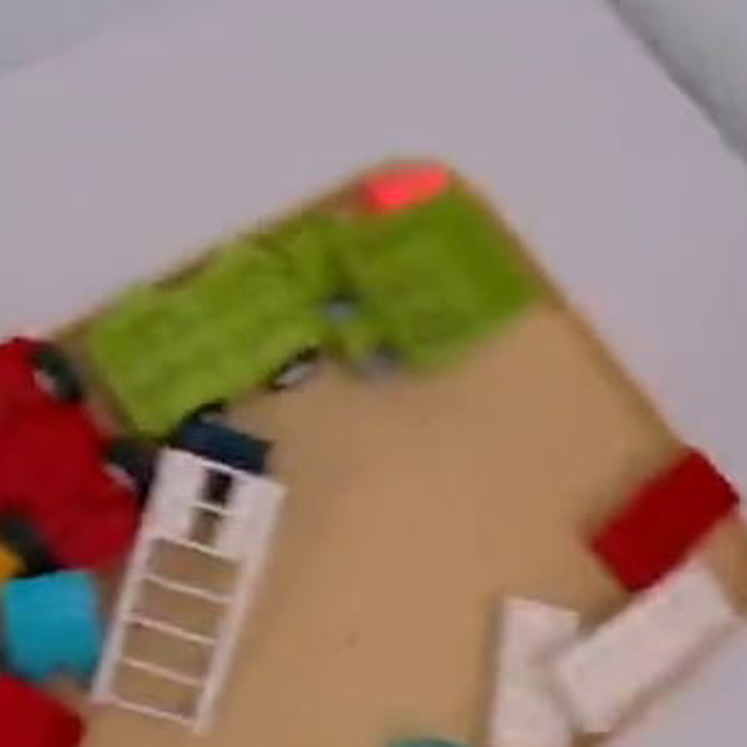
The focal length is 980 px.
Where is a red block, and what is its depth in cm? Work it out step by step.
Pixel: (688, 499)
Endpoints: (638, 494), (690, 548)
Apparent span = sqrt((690 - 638)^2 + (548 - 494)^2) = 75 px
True span: about 3.2 cm
Depth = focal length * true span / apparent span = 980 * 3.2 / 75 = 41.8 cm
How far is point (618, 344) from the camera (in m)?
0.47
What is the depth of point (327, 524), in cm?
41.2
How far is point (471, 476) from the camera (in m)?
0.43
